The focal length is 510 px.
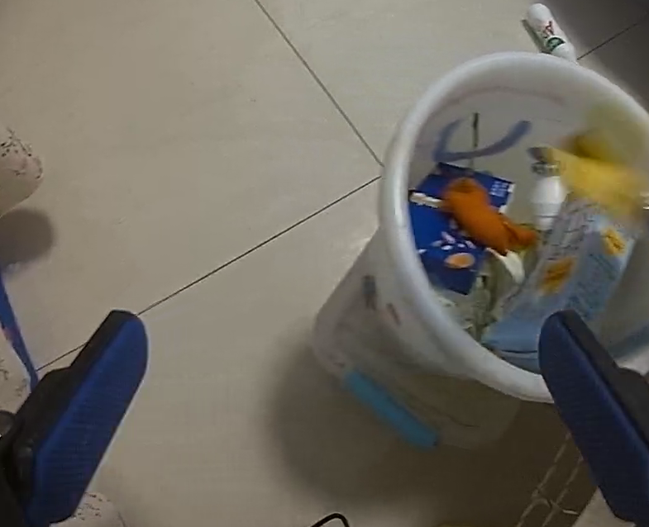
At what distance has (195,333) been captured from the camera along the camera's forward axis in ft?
1.67

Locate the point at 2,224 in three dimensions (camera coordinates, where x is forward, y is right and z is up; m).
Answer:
(0.527, -0.390, 0.032)

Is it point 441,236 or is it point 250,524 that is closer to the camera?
point 441,236

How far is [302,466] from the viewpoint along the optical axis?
18.99 inches

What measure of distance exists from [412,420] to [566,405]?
287 mm

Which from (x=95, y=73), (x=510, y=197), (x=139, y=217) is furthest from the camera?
(x=95, y=73)

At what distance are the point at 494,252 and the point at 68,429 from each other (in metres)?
0.25

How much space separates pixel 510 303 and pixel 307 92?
0.41m

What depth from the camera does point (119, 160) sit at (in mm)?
555

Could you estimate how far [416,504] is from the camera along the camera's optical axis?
47.8cm

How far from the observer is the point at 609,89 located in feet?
0.82

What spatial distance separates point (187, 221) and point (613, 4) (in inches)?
29.36

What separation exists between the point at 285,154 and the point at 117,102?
0.23m

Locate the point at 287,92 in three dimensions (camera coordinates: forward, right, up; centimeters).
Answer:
(58.8, -4.6, 20.5)

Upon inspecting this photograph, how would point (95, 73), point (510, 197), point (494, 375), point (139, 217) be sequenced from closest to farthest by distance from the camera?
point (494, 375) → point (510, 197) → point (139, 217) → point (95, 73)

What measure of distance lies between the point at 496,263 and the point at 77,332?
1.413 feet

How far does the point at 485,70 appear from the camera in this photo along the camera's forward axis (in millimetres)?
245

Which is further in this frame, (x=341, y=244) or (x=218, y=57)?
(x=218, y=57)

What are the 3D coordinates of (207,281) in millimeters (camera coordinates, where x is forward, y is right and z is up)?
(525, -123, -20)

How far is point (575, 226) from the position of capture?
0.26 m

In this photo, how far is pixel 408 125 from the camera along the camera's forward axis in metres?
0.23

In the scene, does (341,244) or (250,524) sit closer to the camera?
(250,524)

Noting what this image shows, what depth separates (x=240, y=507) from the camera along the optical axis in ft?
1.54
